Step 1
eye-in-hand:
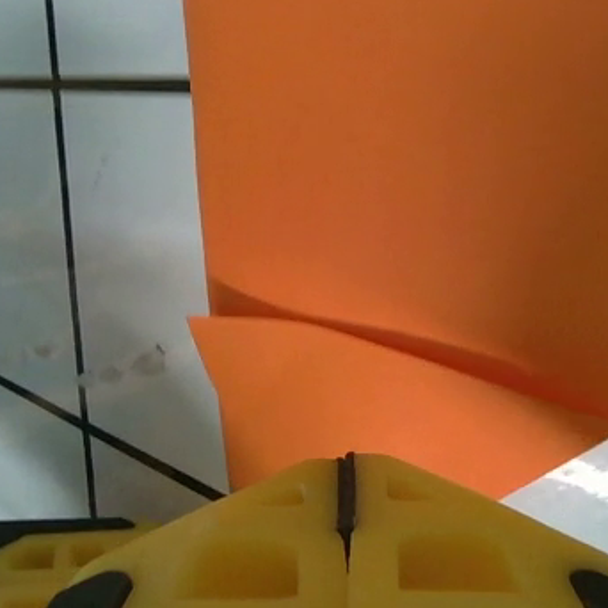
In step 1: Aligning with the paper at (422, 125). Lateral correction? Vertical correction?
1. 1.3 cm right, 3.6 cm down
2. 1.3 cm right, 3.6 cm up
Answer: 2. 1.3 cm right, 3.6 cm up
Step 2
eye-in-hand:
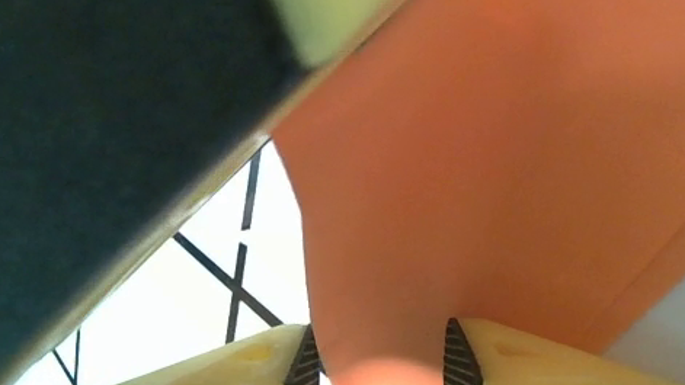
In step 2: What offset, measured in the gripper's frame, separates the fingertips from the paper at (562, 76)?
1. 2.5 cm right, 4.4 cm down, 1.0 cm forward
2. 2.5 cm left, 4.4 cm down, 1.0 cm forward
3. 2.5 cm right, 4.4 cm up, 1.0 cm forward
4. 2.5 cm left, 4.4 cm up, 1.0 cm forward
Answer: 3. 2.5 cm right, 4.4 cm up, 1.0 cm forward
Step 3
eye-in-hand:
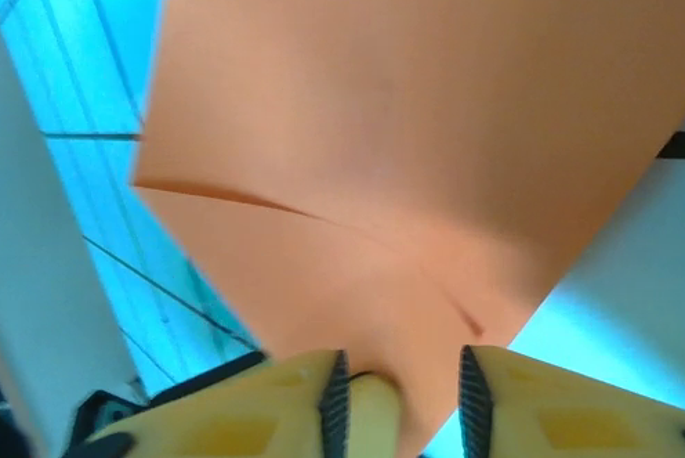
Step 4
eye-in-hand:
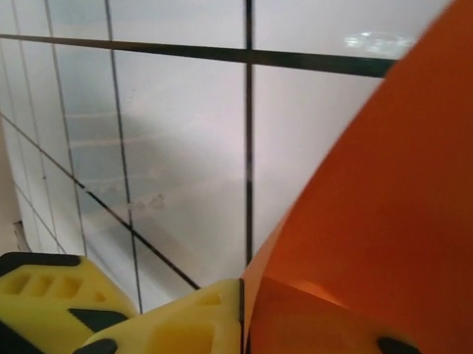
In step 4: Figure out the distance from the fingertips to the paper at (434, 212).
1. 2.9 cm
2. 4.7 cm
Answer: 2. 4.7 cm
